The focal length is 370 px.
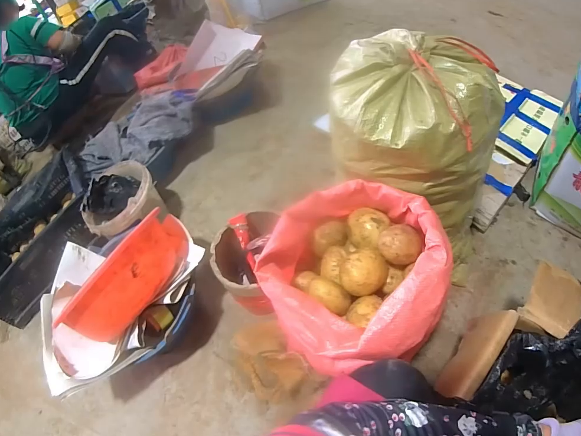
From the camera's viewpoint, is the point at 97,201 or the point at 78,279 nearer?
the point at 78,279

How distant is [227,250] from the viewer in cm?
83.9

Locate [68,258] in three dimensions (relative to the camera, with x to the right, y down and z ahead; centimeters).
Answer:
(-58.6, 8.4, 83.0)

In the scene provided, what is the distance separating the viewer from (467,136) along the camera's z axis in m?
0.483

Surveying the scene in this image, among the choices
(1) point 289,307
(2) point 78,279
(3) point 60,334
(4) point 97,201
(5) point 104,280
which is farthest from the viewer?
(4) point 97,201

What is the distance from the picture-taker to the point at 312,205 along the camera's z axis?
587mm

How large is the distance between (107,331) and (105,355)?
88mm

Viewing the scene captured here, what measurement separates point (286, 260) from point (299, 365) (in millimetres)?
258

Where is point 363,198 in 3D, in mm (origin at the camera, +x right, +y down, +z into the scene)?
(121, -34, 599)

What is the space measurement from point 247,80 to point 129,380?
123.5 cm

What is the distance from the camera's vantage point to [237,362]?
818 mm

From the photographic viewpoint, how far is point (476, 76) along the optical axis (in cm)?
47.7

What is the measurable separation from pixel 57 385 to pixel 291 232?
2.022 feet

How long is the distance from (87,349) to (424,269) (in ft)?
2.355

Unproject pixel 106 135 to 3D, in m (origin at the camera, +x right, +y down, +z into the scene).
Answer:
(-0.698, -0.338, 1.245)

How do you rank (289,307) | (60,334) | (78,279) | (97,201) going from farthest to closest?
(97,201)
(78,279)
(60,334)
(289,307)

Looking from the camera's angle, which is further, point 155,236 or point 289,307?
point 155,236

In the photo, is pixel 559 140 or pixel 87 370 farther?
pixel 559 140

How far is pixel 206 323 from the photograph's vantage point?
876mm

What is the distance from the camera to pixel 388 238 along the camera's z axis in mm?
531

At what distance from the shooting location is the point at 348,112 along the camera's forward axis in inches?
21.24

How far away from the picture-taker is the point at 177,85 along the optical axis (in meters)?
1.342

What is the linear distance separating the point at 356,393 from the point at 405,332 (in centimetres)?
10.7
